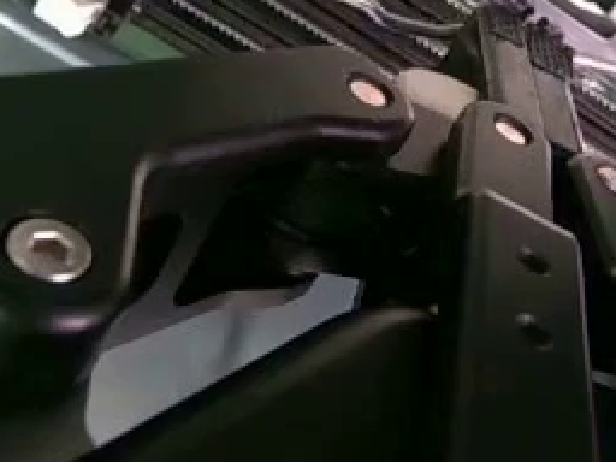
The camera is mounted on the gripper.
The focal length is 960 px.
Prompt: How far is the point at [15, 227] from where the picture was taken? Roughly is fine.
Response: 75 millimetres

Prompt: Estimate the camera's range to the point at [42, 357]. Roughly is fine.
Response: 72 millimetres

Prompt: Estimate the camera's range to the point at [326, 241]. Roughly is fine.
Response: 110 millimetres

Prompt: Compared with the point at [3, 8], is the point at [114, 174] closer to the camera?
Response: yes

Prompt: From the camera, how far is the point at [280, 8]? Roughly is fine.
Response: 176 millimetres

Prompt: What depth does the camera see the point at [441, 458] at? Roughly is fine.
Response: 69 millimetres

